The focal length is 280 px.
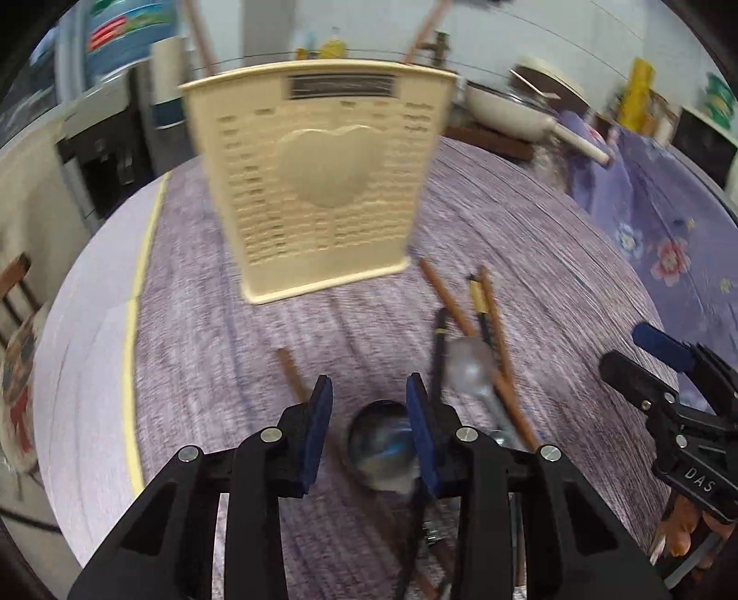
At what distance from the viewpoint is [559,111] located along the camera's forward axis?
1.806 feet

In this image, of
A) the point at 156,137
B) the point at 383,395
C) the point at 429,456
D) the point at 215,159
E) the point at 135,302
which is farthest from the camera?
the point at 156,137

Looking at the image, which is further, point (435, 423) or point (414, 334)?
point (414, 334)

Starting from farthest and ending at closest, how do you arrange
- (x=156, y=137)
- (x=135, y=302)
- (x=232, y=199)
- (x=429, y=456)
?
(x=156, y=137), (x=135, y=302), (x=232, y=199), (x=429, y=456)

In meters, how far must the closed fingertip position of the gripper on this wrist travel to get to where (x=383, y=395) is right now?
0.035

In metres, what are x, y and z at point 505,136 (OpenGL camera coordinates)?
(0.357, 0.457, -0.581)

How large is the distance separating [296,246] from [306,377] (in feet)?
0.270

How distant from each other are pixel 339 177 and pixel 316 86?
2.14 inches

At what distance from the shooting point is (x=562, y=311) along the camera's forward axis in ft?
0.706

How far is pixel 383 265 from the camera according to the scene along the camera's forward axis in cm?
21.7

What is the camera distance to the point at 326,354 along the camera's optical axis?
0.574 ft

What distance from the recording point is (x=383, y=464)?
121 mm

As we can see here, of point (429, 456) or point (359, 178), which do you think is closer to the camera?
point (429, 456)

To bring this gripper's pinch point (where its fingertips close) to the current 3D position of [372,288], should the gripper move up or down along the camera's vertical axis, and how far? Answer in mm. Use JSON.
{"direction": "up", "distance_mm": 51}

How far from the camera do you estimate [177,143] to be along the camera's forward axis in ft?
1.699

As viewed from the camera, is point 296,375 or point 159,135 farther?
point 159,135

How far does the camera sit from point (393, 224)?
0.613ft

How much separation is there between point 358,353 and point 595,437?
189mm

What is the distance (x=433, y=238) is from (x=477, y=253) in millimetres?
44

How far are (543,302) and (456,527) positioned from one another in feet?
0.640

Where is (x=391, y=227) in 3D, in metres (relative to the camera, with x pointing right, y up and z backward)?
(0.015, 0.057, -0.191)

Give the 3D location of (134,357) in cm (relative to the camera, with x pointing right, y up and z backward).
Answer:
(-17.5, -3.5, -15.4)

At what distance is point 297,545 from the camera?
0.103 m

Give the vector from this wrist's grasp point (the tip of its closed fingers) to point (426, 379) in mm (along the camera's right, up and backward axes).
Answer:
(35, -8, -39)

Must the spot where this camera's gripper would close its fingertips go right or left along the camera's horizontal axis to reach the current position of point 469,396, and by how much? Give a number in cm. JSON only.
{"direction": "right", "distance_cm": 6.2}

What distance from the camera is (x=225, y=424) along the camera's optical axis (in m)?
0.139

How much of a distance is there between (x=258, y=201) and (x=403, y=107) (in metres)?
0.092
